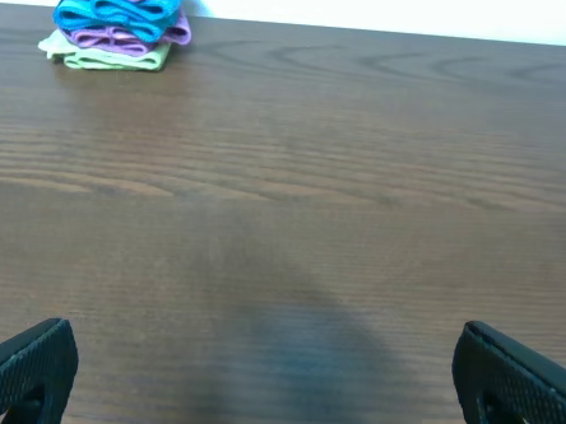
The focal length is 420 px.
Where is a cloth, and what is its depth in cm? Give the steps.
Pixel: (82, 59)
Edges: (38, 46), (165, 60)
Span in the image = sqrt((165 - 38)^2 + (60 - 46)^2) = 128 px
Real span ≈ 13.9 cm
Depth = focal length * real span / span in the image = 420 * 13.9 / 128 = 45.6 cm
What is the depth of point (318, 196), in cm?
33.2
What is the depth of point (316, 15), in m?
0.587
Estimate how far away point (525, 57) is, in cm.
56.5
